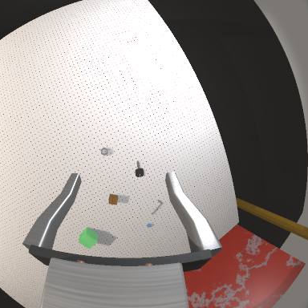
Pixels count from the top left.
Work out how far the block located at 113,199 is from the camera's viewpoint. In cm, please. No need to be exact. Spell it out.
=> Forty centimetres
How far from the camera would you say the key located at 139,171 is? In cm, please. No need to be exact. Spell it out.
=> Forty-four centimetres
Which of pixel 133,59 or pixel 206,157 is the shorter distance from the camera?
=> Pixel 133,59
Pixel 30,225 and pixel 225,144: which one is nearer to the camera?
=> Pixel 30,225
